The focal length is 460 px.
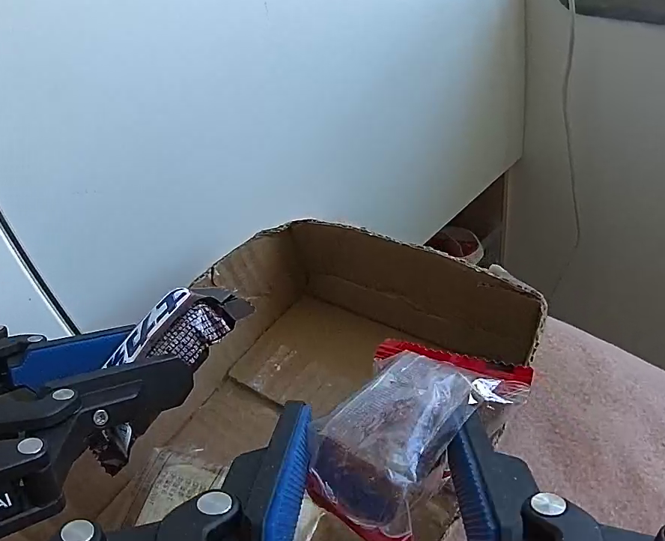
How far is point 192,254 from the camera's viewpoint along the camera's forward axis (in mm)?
319

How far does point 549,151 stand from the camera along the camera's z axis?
60.6 cm

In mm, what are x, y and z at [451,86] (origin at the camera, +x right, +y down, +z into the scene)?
(127, -204, 469)

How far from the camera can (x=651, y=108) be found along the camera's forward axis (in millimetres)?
451

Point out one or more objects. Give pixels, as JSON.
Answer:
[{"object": "clear-and-red packet", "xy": [407, 426]}]

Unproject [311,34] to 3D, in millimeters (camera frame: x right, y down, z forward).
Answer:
(-19, -179, 317)

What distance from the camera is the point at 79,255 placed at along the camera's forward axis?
0.254m

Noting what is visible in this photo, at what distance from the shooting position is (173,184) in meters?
0.288

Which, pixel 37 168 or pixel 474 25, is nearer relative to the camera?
pixel 37 168

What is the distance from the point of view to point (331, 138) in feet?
1.239

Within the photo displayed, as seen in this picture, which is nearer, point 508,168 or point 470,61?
point 470,61

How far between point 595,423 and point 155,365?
0.206 meters

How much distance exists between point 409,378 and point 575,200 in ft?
1.979

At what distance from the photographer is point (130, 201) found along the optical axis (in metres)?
0.269

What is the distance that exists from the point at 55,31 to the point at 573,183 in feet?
2.089

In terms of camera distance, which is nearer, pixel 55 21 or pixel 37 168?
pixel 55 21

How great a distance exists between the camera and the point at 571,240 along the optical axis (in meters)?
0.645

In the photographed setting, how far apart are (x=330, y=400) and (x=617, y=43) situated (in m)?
0.539
